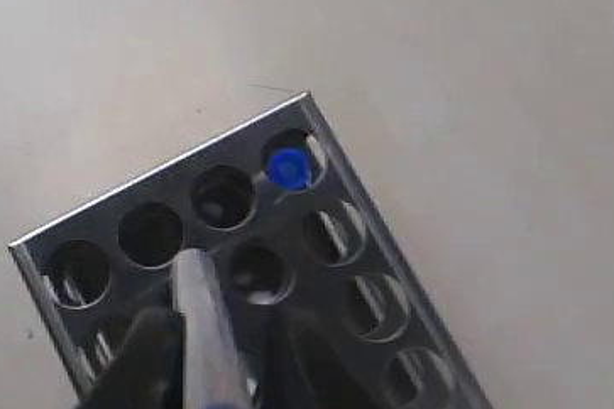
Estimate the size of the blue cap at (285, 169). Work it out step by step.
Physical span ≈ 1.4 cm
Edges: (266, 169), (310, 169)
Span in pixels = 310 − 266 = 44 px
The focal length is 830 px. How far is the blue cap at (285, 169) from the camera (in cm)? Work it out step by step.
Depth = focal length × physical span / span in pixels = 830 × 1.4 / 44 = 26.4 cm
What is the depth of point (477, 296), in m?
0.344
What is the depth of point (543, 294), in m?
0.344
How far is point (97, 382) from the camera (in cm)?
9.3
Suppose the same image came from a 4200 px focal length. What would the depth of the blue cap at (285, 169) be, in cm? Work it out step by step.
Depth = focal length × physical span / span in pixels = 4200 × 1.4 / 44 = 133.6 cm
